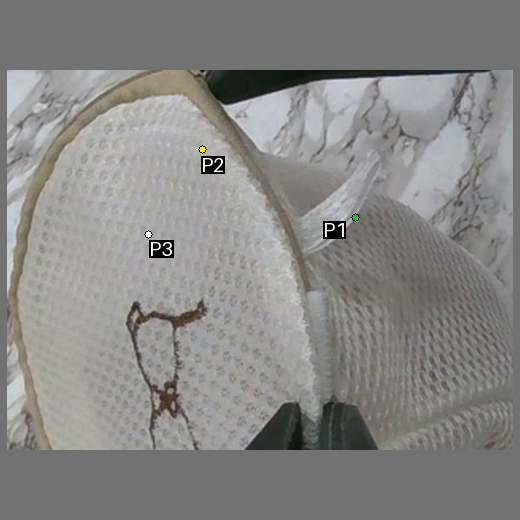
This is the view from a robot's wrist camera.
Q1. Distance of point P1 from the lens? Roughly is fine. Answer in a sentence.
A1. I'd estimate 7 inches.

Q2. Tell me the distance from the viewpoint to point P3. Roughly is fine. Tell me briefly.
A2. Around 7 inches.

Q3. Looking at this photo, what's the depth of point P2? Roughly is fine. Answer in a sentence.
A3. That's 7 inches.

